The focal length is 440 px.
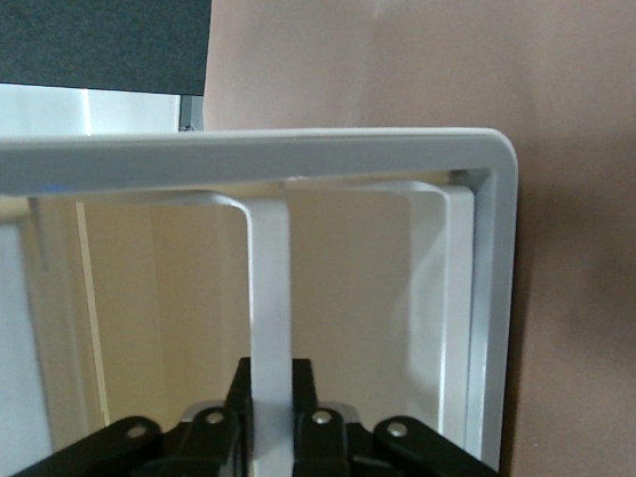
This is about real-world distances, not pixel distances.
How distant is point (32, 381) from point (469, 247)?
0.136m

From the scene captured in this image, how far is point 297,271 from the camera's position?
307 mm

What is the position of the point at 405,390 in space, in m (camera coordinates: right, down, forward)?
(0.045, 0.078, 0.229)

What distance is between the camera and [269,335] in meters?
0.128

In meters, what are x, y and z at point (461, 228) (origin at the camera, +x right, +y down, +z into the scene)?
(0.049, -0.004, 0.153)

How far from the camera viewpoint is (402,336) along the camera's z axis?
22.4cm

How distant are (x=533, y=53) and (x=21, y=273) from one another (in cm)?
16.8

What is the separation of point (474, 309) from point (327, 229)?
0.122 metres

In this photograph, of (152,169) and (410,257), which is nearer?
(152,169)

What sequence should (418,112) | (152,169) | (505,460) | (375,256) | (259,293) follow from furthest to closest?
(375,256) → (418,112) → (505,460) → (259,293) → (152,169)

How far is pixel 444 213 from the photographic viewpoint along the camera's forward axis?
0.155 m

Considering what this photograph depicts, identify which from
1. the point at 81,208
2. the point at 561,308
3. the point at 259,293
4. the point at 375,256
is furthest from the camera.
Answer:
the point at 81,208

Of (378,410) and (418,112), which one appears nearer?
(418,112)

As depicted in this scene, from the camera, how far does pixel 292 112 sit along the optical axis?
32.3 cm

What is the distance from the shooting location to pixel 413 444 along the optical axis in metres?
0.108

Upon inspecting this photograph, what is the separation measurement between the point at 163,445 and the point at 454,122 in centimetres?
15.8

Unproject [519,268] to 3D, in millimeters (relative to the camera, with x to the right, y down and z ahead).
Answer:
(73, 11, 163)

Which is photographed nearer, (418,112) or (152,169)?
(152,169)

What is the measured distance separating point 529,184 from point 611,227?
3.1 centimetres

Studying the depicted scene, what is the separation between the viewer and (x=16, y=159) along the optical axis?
0.298 feet

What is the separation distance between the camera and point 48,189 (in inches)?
3.72

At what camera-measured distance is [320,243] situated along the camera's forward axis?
0.908 ft

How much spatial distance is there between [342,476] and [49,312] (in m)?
0.083
